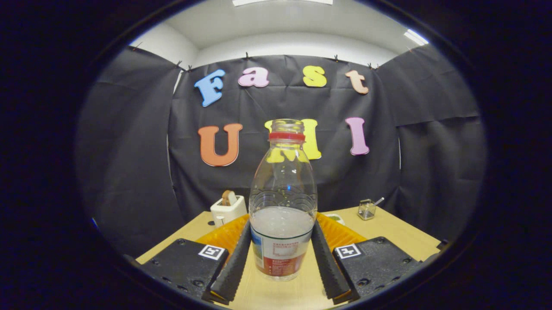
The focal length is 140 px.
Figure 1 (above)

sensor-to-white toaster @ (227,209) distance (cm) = 53
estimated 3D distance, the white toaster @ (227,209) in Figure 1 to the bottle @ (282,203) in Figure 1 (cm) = 53
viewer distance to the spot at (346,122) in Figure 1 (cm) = 86
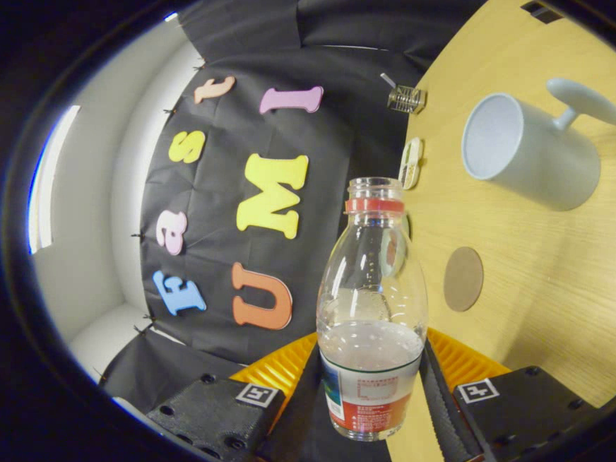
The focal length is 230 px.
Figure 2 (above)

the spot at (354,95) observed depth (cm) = 78
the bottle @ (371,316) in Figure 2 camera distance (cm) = 9
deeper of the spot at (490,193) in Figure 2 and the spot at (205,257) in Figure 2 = spot at (205,257) in Figure 2
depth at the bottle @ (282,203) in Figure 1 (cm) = 10
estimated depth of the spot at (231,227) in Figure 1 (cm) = 11
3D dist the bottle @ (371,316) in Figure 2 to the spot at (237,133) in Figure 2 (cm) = 105
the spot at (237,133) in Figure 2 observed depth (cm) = 92
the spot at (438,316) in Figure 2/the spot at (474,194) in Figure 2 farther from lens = spot at (438,316) in Figure 2
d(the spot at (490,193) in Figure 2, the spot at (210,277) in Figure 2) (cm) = 109
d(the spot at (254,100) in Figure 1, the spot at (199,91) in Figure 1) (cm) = 50
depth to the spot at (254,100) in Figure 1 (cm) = 86
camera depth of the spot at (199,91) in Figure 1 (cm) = 85
